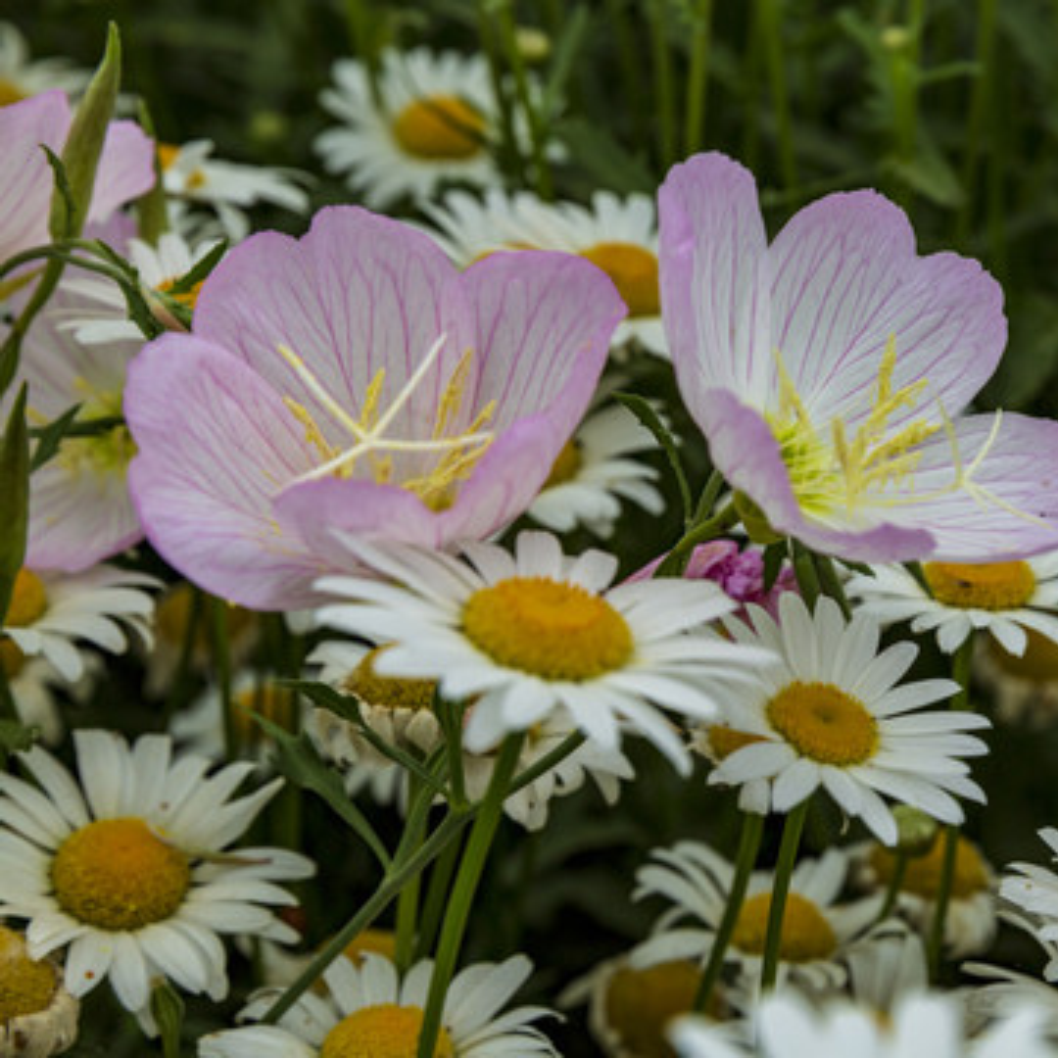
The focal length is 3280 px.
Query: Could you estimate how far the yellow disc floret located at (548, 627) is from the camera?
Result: 33.7 centimeters
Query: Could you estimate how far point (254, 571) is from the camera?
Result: 35.4 centimeters
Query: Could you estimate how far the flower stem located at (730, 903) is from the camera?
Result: 41.9 centimeters
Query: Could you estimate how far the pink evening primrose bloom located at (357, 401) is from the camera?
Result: 38.5 centimeters
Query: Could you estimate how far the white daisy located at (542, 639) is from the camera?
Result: 33.5 centimeters
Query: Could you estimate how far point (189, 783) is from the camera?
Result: 43.7 centimeters
